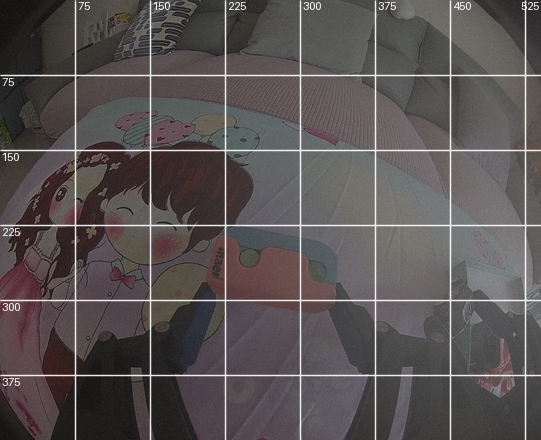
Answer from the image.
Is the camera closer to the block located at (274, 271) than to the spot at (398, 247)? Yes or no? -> Yes.
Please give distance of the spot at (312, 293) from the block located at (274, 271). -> Roughly 0.9 in.
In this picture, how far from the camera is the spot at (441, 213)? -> Roughly 8.9 in.
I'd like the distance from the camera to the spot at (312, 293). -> Roughly 4.0 in.
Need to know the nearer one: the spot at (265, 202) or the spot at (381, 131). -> The spot at (265, 202).
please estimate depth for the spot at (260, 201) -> Roughly 7.1 in.
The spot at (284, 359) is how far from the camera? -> Roughly 4.8 in.
